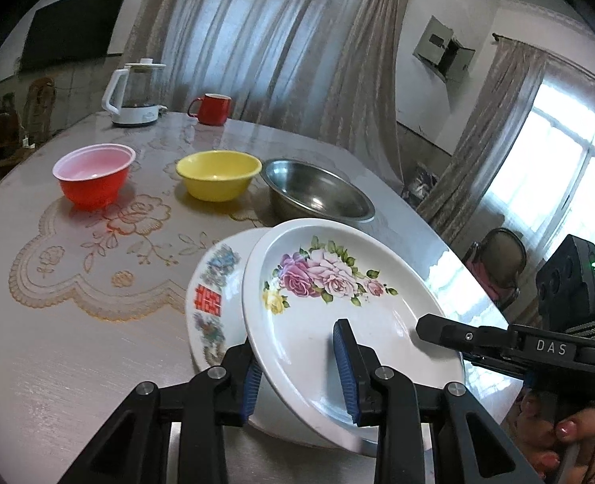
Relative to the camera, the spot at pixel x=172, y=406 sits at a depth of 5.7 centimetres.
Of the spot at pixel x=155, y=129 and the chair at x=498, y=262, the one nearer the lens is the spot at pixel x=155, y=129.
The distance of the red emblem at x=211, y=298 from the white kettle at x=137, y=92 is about 191.4 centimetres.
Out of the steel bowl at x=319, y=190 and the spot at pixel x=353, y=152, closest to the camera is the steel bowl at x=319, y=190.
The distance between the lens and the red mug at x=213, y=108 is 58.7 centimetres.
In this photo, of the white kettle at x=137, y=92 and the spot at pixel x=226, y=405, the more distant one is the white kettle at x=137, y=92.
